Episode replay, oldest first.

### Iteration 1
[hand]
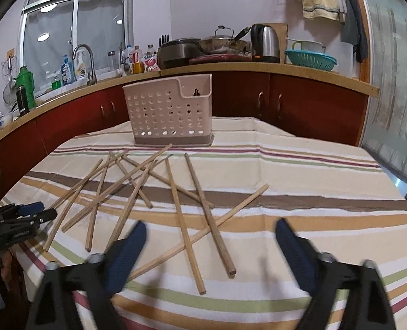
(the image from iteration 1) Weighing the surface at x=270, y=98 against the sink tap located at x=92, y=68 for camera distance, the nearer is the surface at x=270, y=98.

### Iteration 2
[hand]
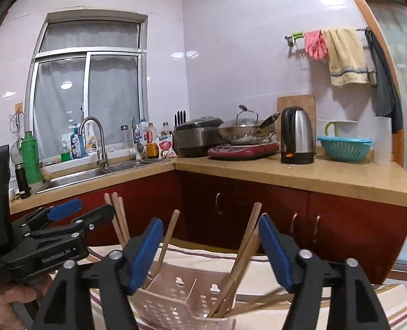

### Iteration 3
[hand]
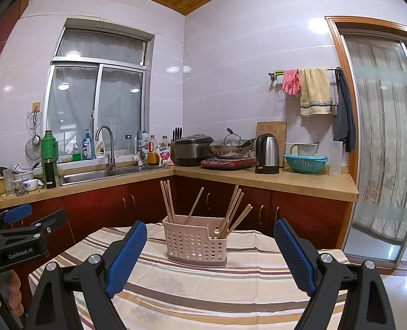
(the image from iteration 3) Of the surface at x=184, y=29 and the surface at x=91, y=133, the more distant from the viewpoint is the surface at x=184, y=29.
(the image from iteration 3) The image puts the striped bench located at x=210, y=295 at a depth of 13 in.
